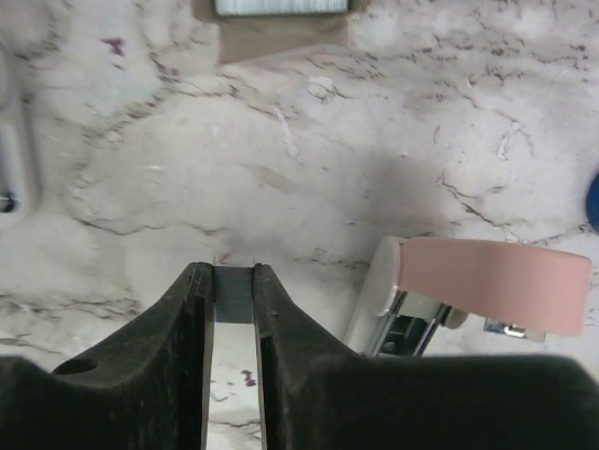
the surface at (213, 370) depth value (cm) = 19.7
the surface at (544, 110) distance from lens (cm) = 14.6
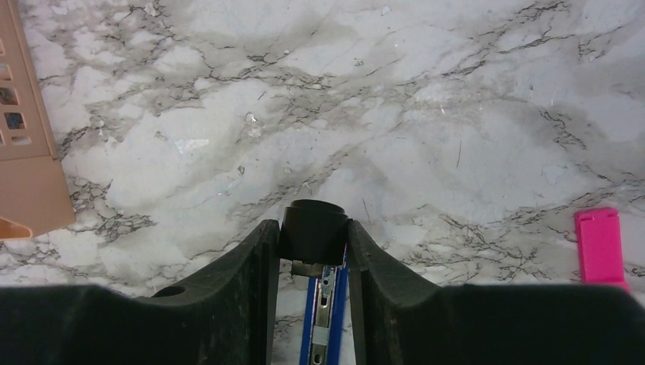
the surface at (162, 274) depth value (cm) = 31.9
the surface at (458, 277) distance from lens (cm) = 27.0
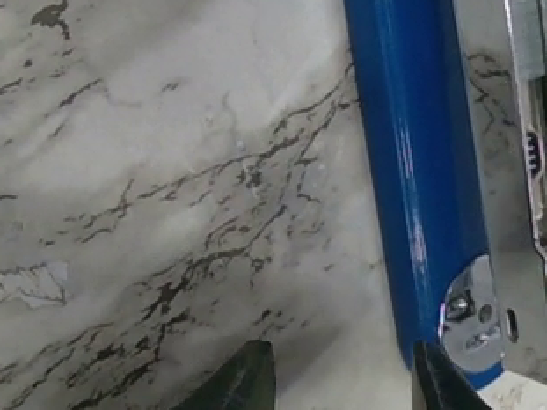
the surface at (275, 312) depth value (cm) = 15.4
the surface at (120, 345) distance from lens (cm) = 14.0
